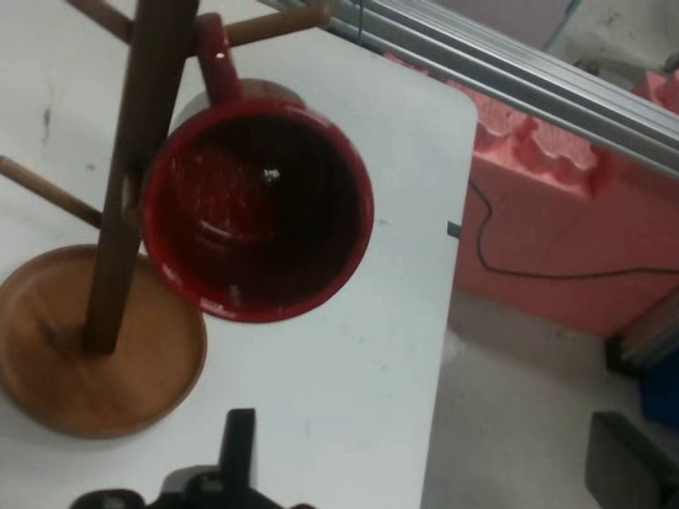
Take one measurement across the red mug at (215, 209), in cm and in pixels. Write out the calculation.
Real size ≈ 9.3 cm
Opposite edges: (159, 269), (310, 109)
Size in the image = √((310 - 159)² + (269 - 109)²) = 220 px
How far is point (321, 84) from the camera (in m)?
0.774
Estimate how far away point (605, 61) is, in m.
2.126
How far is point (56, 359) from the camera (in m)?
0.506
